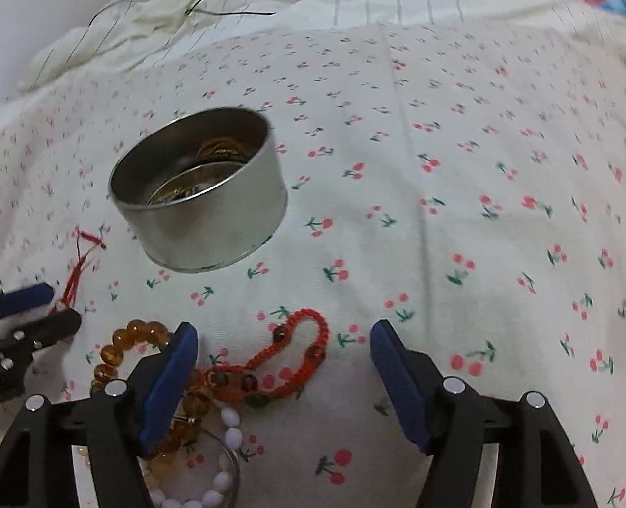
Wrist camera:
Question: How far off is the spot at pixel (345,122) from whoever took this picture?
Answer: 20.4 cm

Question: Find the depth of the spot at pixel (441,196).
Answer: 14.1 cm

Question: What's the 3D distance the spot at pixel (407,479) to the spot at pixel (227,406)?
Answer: 7.7 cm

